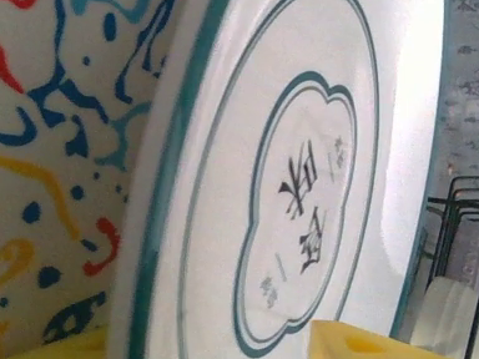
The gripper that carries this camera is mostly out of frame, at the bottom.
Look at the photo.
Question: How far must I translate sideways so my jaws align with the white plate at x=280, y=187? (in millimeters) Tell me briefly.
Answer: Just about 14 mm right.

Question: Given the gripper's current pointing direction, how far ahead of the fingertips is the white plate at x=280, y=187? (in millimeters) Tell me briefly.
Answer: Approximately 44 mm.

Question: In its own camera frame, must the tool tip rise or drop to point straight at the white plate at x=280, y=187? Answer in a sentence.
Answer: The gripper should go up.

